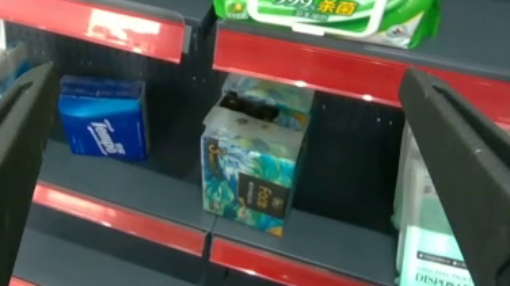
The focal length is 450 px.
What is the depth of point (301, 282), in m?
0.663
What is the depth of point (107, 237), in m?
1.101
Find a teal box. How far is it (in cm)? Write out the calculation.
Position in the image: (251, 148)
Endpoints: (202, 156), (293, 184)
Apparent size = sqrt((293 - 202)**2 + (184 - 156)**2) = 95 px
Physical size ~ 13.0 cm
Distance from the camera = focal length * physical size / apparent size = 450 * 13.0 / 95 = 61.6 cm
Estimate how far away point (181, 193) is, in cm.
76.0
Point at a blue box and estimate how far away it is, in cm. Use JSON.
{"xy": [101, 105], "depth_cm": 72.9}
